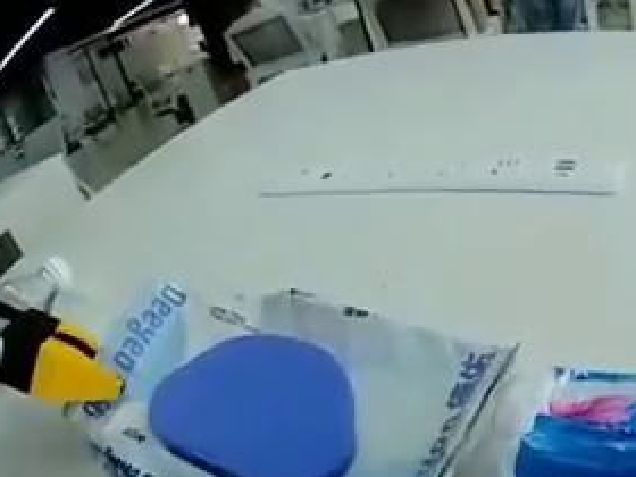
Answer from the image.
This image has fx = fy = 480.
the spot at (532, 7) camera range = 220.8 cm
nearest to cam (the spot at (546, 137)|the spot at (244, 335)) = the spot at (244, 335)
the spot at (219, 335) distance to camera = 25.1 cm
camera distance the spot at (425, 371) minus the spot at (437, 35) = -174.4 cm
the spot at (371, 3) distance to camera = 192.8 cm
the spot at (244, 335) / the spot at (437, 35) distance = 200.5 cm
